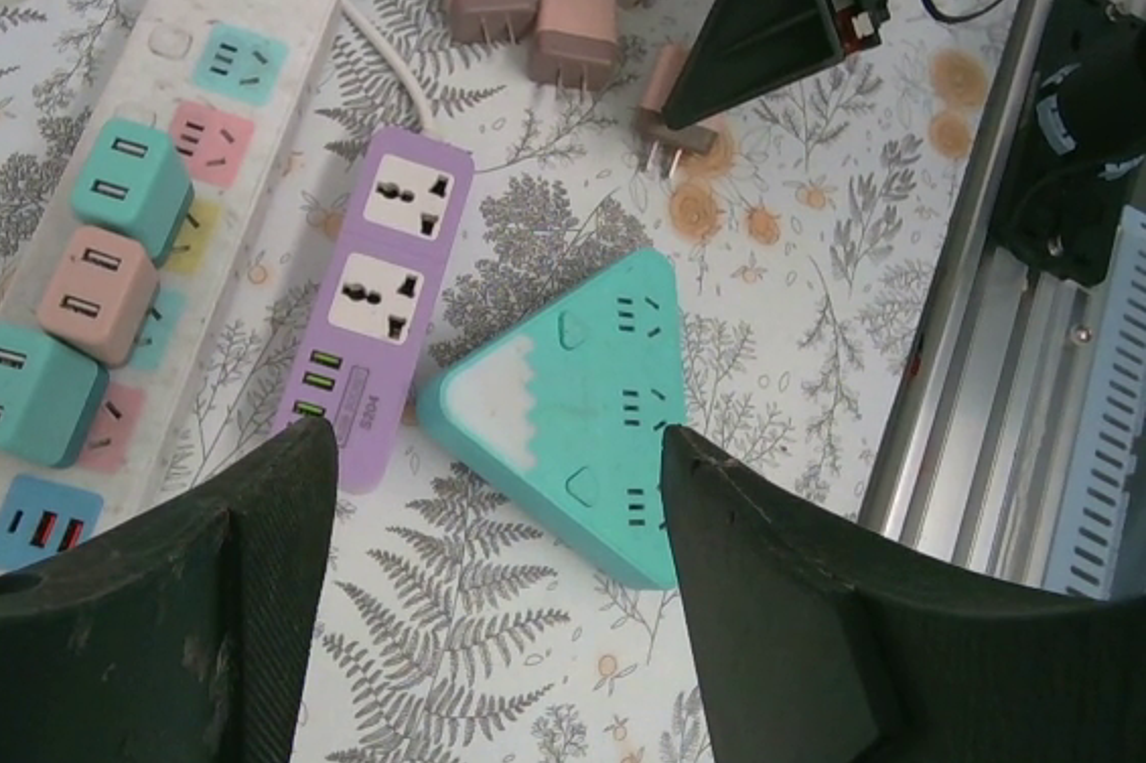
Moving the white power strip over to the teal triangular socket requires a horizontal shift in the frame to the right.
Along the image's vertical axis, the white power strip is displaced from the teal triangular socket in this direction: up.
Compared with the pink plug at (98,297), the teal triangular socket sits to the right in the photo.
